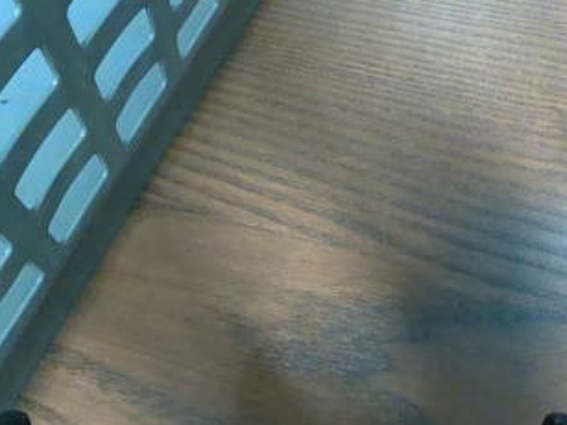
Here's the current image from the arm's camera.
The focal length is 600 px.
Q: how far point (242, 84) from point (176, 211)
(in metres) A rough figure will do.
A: 0.06 m
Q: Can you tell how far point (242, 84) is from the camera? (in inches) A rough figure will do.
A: 10 in
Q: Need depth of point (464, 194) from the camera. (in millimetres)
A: 213 mm
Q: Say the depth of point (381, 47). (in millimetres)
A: 246 mm
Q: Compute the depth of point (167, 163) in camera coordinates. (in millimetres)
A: 228 mm
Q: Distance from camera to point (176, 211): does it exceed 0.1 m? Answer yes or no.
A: Yes
